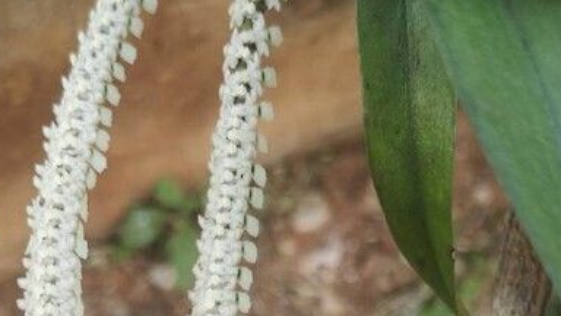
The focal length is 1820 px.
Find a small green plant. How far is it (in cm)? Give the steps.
Position in the image: (164, 228)
Edge pixels: (161, 179), (177, 287)
Size in pixels = √((177 - 161)² + (287 - 179)²) = 109 px
Actual size ≈ 6.3 cm
Depth = focal length · actual size / size in pixels = 1820 · 6.3 / 109 = 105.2 cm
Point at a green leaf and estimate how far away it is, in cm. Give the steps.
Position in the image: (183, 253)
Edge pixels: (181, 221), (183, 288)
Size in pixels = √((183 - 181)² + (288 - 221)²) = 67 px
Actual size ≈ 3.8 cm
Depth = focal length · actual size / size in pixels = 1820 · 3.8 / 67 = 103.2 cm
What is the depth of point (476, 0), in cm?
64.2
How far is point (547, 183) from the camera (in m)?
0.62
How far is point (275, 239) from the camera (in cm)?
106.0
